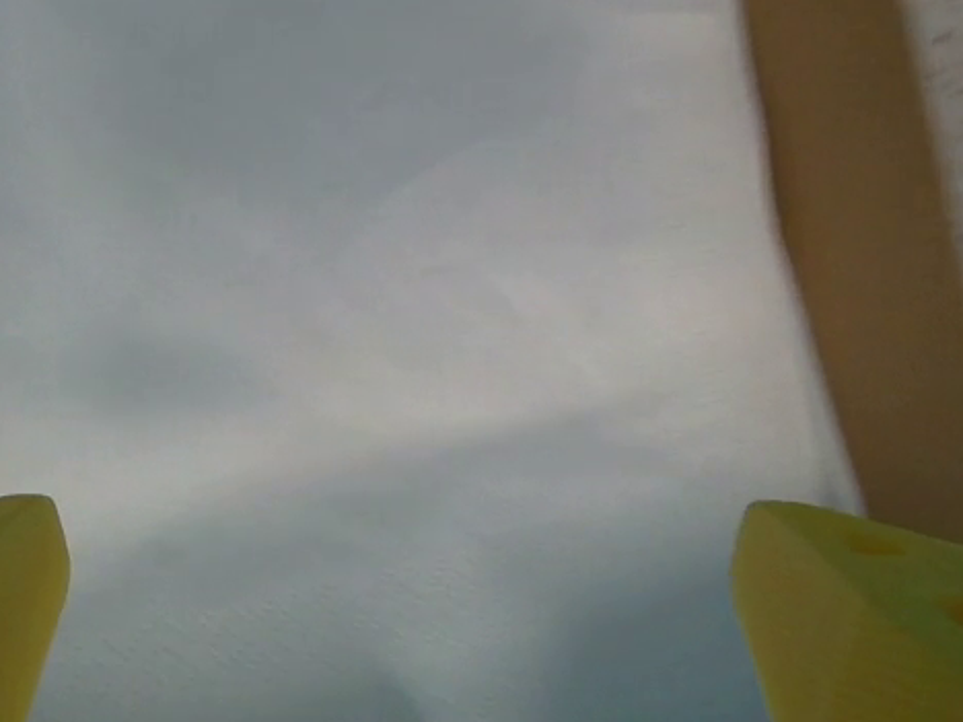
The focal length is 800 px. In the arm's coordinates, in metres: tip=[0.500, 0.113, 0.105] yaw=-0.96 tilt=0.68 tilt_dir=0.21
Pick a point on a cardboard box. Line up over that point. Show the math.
Cardboard box: at (861, 196)
Spot straight below the gripper: (295, 467)
Error right in the picture: about 0.119 m
Error up in the picture: about 0.057 m
Picture right, in the arm's axes = (cos(yaw), sin(yaw)) = (cos(-0.96), sin(-0.96)) = (0.574, -0.819)
Picture up, in the arm's axes = (-sin(yaw), cos(yaw)) = (0.819, 0.574)
Move = error right * picture right + error up * picture up = 0.119 * (0.574, -0.819) + 0.057 * (0.819, 0.574) = (0.115, -0.065) m
New position = tip + move = (0.500, 0.113) + (0.115, -0.065) = (0.615, 0.048) m
Distance to move = sqrt(0.115^2 + (-0.065)^2) = 0.132 m
Lined up before moving (within 0.02 m)? 0.132 >= 0.02, so no
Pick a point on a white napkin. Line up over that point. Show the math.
White napkin: at (278, 142)
Spot straight below the gripper: (295, 467)
Error right in the picture: about -0.006 m
Error up in the picture: about 0.065 m
Picture right, in the arm's axes = (cos(yaw), sin(yaw)) = (cos(-0.96), sin(-0.96)) = (0.574, -0.819)
Picture up, in the arm's axes = (-sin(yaw), cos(yaw)) = (0.819, 0.574)
Move = error right * picture right + error up * picture up = -0.006 * (0.574, -0.819) + 0.065 * (0.819, 0.574) = (0.050, 0.042) m
New position = tip + move = (0.500, 0.113) + (0.050, 0.042) = (0.550, 0.155) m
Distance to move = sqrt(0.050^2 + 0.042^2) = 0.065 m
Lined up before moving (within 0.02 m)? 0.065 >= 0.02, so no
